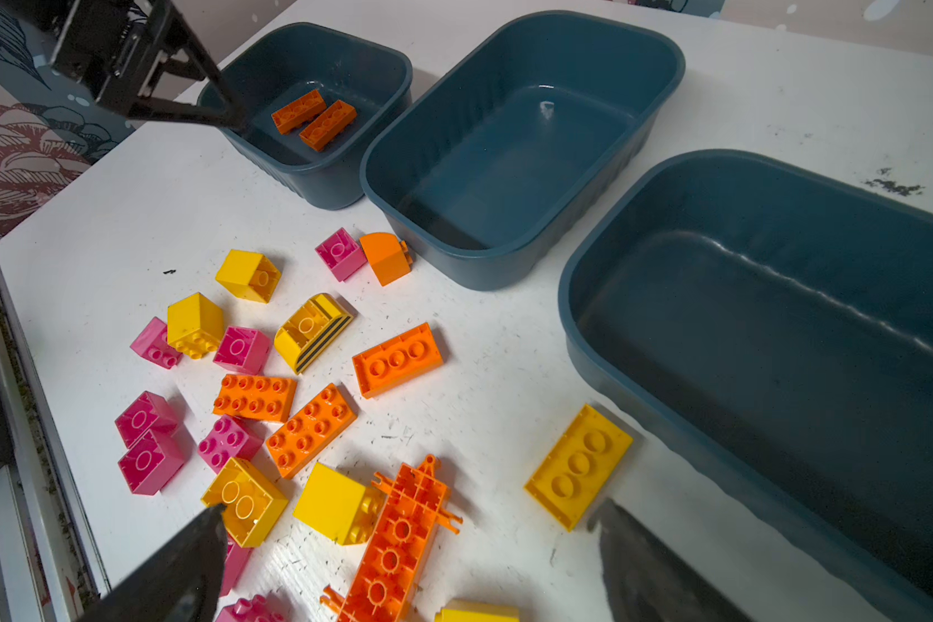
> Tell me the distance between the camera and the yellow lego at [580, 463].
Close to 22.5 cm.
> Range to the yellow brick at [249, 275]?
Approximately 33.3 cm.
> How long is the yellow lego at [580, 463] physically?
Around 6.2 cm, longest side.
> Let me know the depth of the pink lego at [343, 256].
Roughly 33.1 cm from the viewpoint.
